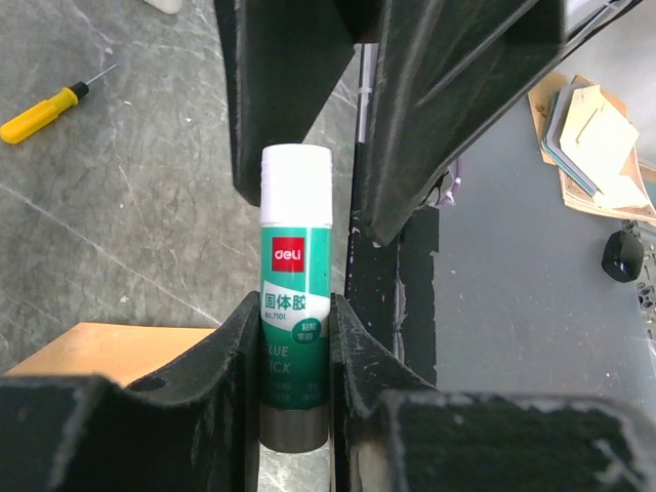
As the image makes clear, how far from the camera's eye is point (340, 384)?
90mm

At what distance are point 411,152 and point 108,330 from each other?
13.61 inches

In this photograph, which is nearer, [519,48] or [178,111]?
[519,48]

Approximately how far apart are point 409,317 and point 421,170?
42.4 cm

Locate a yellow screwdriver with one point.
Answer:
(49, 103)

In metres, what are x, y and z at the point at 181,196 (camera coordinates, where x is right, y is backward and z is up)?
(-0.158, -0.474, 0.054)

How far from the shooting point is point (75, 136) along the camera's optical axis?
17.83 inches

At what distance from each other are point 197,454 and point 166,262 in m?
0.406

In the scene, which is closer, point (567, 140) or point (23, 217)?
point (23, 217)

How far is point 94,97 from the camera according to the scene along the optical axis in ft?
1.568

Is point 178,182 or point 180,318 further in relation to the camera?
point 178,182

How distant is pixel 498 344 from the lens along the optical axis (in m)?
0.562

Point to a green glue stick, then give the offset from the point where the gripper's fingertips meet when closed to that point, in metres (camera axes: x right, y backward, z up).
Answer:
(295, 287), offset (0.001, 0.037, 0.008)

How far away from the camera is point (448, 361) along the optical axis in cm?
52.2

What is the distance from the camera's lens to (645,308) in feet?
2.326

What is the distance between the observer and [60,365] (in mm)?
356

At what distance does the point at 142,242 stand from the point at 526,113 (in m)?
0.677

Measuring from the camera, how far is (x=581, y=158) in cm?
76.9

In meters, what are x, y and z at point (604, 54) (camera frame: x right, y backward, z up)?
(0.583, -0.940, 0.404)
